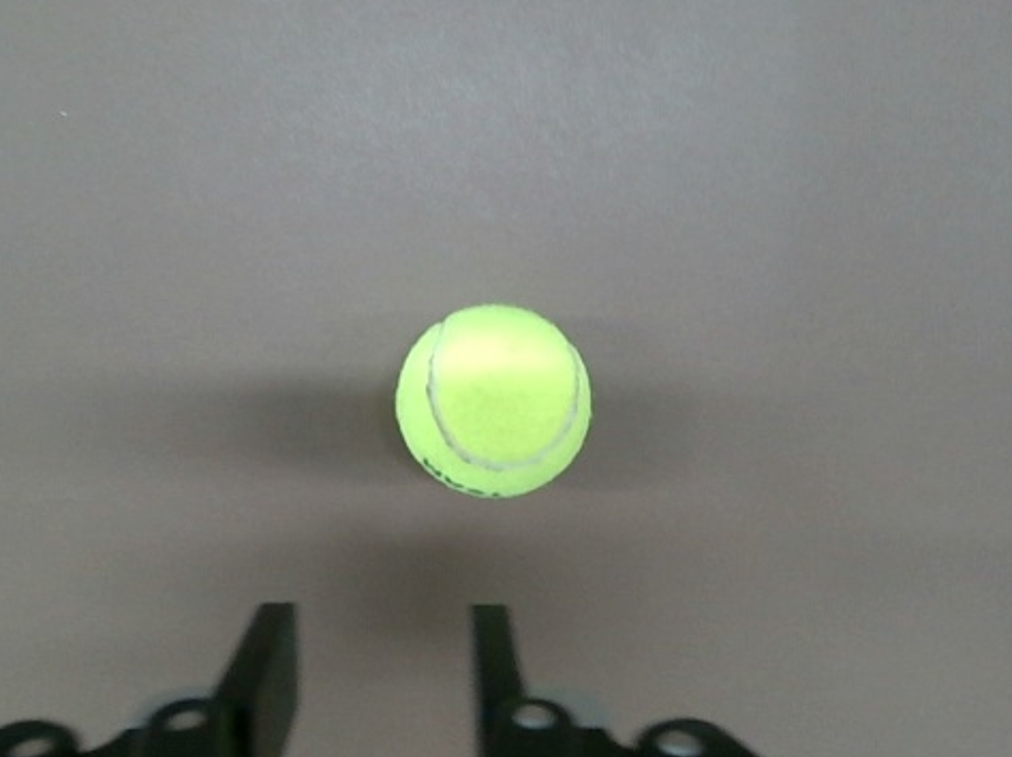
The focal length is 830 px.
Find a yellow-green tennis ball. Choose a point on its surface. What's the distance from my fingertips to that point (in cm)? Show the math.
Where the fingertips would meet: pixel (380, 649), depth ~ 16.4 cm
Yellow-green tennis ball: pixel (495, 392), depth ~ 26.6 cm
Ahead = object depth - fingertip depth = 26.6 - 16.4 = 10.2 cm
Right of the fingertips ~ 3.0 cm
Down from the fingertips ~ -4.4 cm
Distance = sqrt(ahead**2 + right**2 + down**2) = sqrt(10.2**2 + 3.0**2 + (-4.4)**2) = 11.5 cm
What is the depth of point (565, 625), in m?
0.323
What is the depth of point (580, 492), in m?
0.318
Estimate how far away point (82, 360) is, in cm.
31.5
